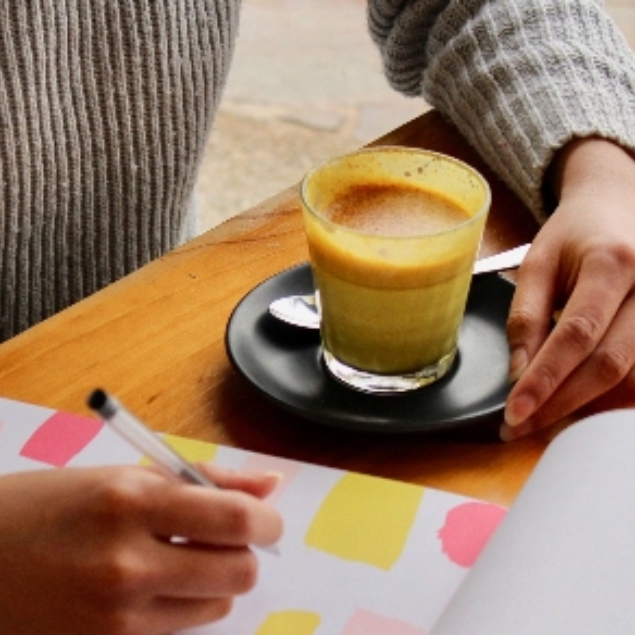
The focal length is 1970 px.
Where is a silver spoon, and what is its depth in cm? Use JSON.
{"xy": [312, 314], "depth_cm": 96.1}
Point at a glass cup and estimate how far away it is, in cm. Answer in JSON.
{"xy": [392, 262], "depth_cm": 89.4}
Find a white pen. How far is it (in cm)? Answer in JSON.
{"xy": [151, 444], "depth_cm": 76.8}
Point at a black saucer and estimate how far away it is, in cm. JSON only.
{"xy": [370, 412], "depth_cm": 89.1}
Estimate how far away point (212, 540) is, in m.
0.783
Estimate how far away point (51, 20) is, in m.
1.070
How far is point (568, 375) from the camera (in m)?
0.906
